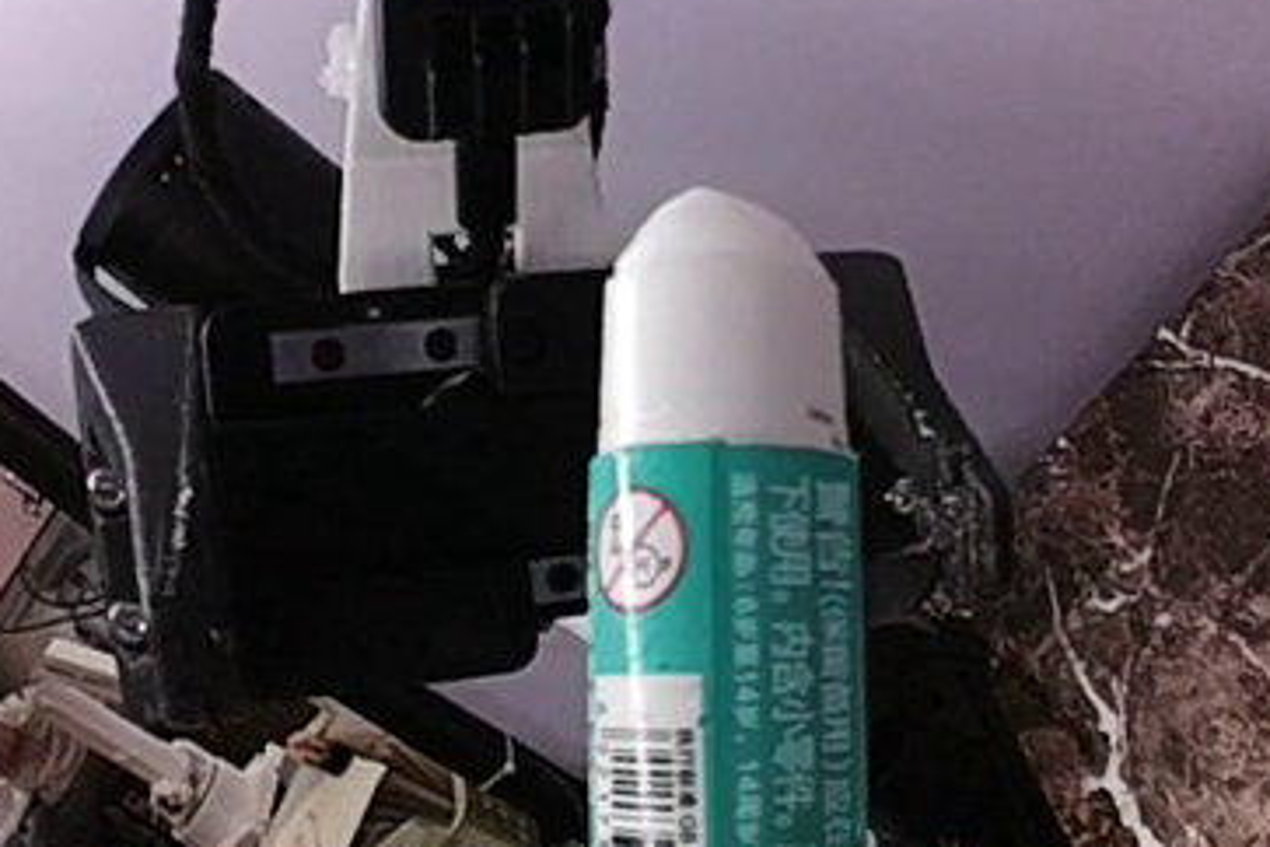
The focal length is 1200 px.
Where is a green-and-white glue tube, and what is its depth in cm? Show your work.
Pixel: (725, 491)
Edge pixels: (593, 656), (862, 656)
Size in pixels = 862 − 593 = 269 px
Actual size ≈ 2.1 cm
Depth = focal length × actual size / size in pixels = 1200 × 2.1 / 269 = 9.4 cm
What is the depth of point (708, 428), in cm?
9.5
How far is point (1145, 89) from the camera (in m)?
0.651
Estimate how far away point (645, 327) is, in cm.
10.0
